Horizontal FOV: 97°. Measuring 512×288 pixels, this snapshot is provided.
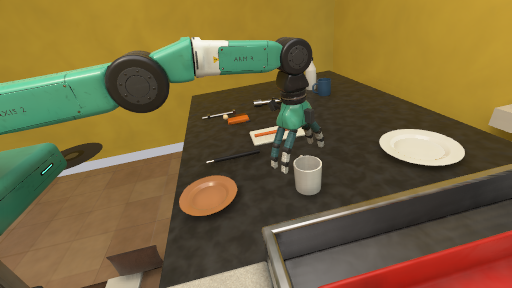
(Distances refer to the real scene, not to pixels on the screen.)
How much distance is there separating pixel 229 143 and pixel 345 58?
169.4cm

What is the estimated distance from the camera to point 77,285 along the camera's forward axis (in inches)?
59.13

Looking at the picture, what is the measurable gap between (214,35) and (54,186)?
2.483 meters

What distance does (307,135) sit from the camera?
2.123ft

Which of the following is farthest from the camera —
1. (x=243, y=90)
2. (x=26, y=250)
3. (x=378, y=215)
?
(x=26, y=250)

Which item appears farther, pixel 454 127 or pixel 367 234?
pixel 454 127

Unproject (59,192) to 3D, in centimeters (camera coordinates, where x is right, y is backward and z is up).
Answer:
(-211.3, -247.0, -52.1)

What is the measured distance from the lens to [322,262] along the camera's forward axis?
474mm

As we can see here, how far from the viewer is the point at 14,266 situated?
170.1cm

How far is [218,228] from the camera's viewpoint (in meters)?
0.610

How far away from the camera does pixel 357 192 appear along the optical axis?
2.153ft

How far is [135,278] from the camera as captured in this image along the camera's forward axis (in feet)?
4.802

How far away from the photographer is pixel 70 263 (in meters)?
1.658

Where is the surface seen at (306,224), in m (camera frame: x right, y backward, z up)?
(0.102, -0.465, -0.163)

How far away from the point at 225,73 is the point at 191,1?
248.6cm

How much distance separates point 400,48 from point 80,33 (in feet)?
9.615

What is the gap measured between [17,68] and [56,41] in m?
0.517

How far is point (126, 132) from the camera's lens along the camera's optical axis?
2.927 m

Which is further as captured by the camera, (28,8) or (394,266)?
(28,8)

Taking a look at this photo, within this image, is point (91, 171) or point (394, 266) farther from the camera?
point (91, 171)

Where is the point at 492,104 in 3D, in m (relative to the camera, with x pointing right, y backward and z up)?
(1.093, -1.062, 0.183)

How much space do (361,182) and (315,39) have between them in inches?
102.84

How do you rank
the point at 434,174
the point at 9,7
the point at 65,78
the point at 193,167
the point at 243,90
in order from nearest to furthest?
the point at 65,78, the point at 434,174, the point at 193,167, the point at 243,90, the point at 9,7
